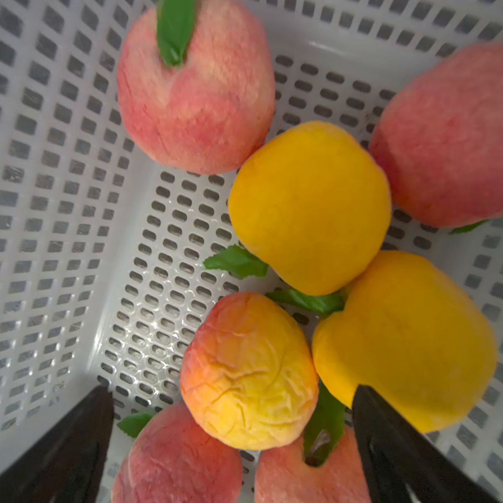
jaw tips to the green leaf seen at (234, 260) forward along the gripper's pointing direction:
7.8cm
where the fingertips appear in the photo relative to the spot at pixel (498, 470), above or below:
above
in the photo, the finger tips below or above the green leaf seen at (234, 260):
below
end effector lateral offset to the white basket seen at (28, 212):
9.6cm left
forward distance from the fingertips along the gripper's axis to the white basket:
6.1cm
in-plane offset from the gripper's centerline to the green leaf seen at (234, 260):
0.2cm right, 0.8cm up
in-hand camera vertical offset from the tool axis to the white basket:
4.1cm up
